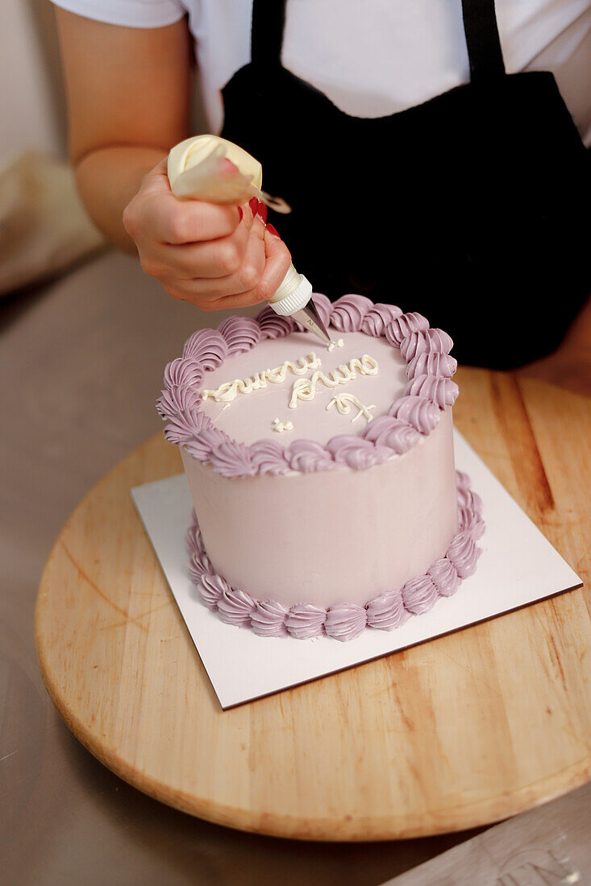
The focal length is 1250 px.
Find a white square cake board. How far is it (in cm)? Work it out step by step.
Location: (301, 662)
Edge pixels: (181, 612), (568, 566)
Apparent size = √((568 − 181)² + (612 − 566)²) = 390 px
Real size ≈ 21.3 cm
Depth = focal length × real size / apparent size = 1250 × 21.3 / 390 = 68.3 cm
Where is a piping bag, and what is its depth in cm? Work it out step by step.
Location: (235, 192)
Edge pixels: (191, 139), (329, 343)
Apparent size = √((329 − 191)² + (343 − 139)²) = 246 px
Real size ≈ 11.8 cm
Depth = focal length × real size / apparent size = 1250 × 11.8 / 246 = 60.0 cm
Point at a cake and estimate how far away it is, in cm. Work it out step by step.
Location: (320, 469)
Edge pixels: (289, 318), (358, 635)
Apparent size = √((358 − 289)² + (635 − 318)²) = 324 px
Real size ≈ 17.3 cm
Depth = focal length × real size / apparent size = 1250 × 17.3 / 324 = 66.7 cm
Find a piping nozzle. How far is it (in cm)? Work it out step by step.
Location: (299, 304)
Edge pixels: (283, 278), (326, 345)
Apparent size = √((326 − 283)² + (345 − 278)²) = 80 px
Real size ≈ 4.3 cm
Depth = focal length × real size / apparent size = 1250 × 4.3 / 80 = 67.2 cm
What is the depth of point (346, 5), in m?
0.780
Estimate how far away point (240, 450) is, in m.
0.635
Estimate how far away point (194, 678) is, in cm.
66.9
